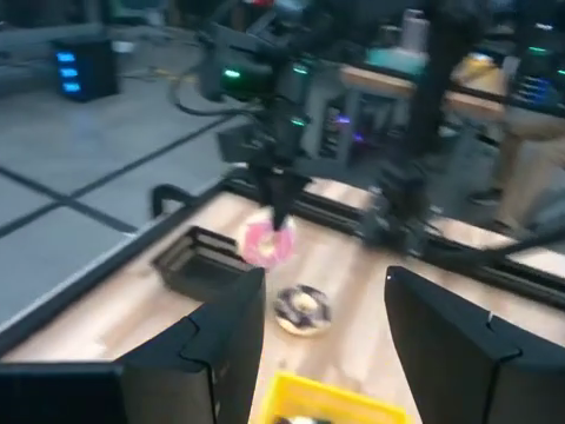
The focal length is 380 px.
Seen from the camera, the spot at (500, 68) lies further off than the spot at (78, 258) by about thirty-four centimetres.
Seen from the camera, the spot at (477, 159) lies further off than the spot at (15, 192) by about ninety-five centimetres.
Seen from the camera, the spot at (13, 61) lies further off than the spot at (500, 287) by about three hundred six centimetres.
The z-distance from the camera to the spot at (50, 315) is fifty-two centimetres.
